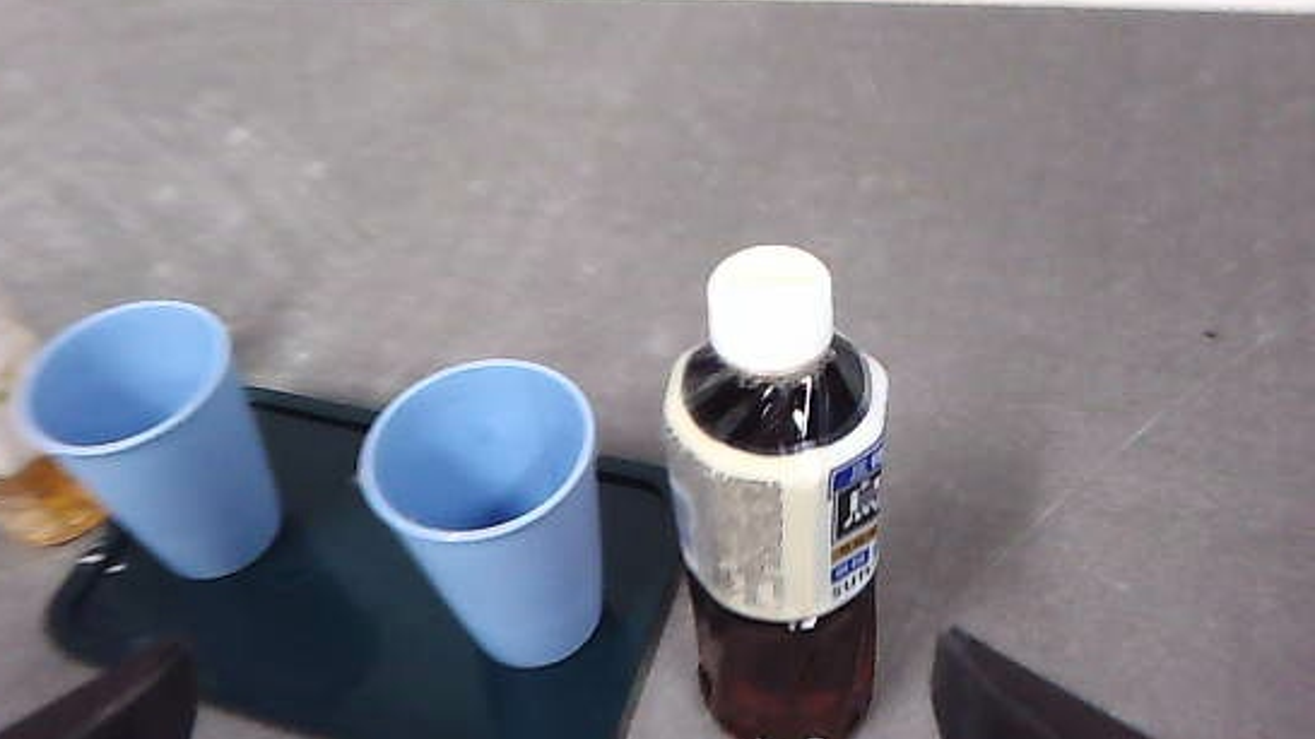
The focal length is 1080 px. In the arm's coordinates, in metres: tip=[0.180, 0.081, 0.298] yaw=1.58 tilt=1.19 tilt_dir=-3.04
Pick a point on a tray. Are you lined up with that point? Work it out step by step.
Tray: pixel (328, 641)
Where the gripper would land, going straight down: below the picture
Gap right in the picture: about -0.154 m
Gap up in the picture: about 0.191 m
Picture right, in the arm's axes = (cos(yaw), sin(yaw)) = (cos(1.58), sin(1.58)) = (-0.009, 1.000)
Picture up, in the arm's axes = (-sin(yaw), cos(yaw)) = (-1.000, -0.009)
Move = gap right * picture right + gap up * picture up = -0.154 * (-0.009, 1.000) + 0.191 * (-1.000, -0.009) = (-0.190, -0.156) m
Target = tip + move = (0.180, 0.081) + (-0.190, -0.156) = (-0.010, -0.075) m
Length of the move = sqrt((-0.190)^2 + (-0.156)^2) = 0.246 m
Lined up (within 0.02 m)? 0.246 >= 0.02, so no
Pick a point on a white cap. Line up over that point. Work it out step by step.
White cap: pixel (767, 292)
Where the gripper would land, going straight down: below the picture
Gap right in the picture: about 0.035 m
Gap up in the picture: about 0.144 m
Picture right, in the arm's axes = (cos(yaw), sin(yaw)) = (cos(1.58), sin(1.58)) = (-0.009, 1.000)
Picture up, in the arm's axes = (-sin(yaw), cos(yaw)) = (-1.000, -0.009)
Move = gap right * picture right + gap up * picture up = 0.035 * (-0.009, 1.000) + 0.144 * (-1.000, -0.009) = (-0.144, 0.034) m
Target = tip + move = (0.180, 0.081) + (-0.144, 0.034) = (0.036, 0.115) m
Length of the move = sqrt((-0.144)^2 + 0.034^2) = 0.148 m
Lined up before moving (within 0.02 m)? 0.148 >= 0.02, so no
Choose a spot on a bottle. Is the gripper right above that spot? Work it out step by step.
Bottle: pixel (776, 405)
Where the gripper would land, going straight down: below the picture
Gap right in the picture: about 0.034 m
Gap up in the picture: about 0.134 m
Picture right, in the arm's axes = (cos(yaw), sin(yaw)) = (cos(1.58), sin(1.58)) = (-0.009, 1.000)
Picture up, in the arm's axes = (-sin(yaw), cos(yaw)) = (-1.000, -0.009)
Move = gap right * picture right + gap up * picture up = 0.034 * (-0.009, 1.000) + 0.134 * (-1.000, -0.009) = (-0.134, 0.033) m
Target = tip + move = (0.180, 0.081) + (-0.134, 0.033) = (0.046, 0.114) m
Length of the move = sqrt((-0.134)^2 + 0.033^2) = 0.138 m
Lined up (within 0.02 m)? 0.138 >= 0.02, so no
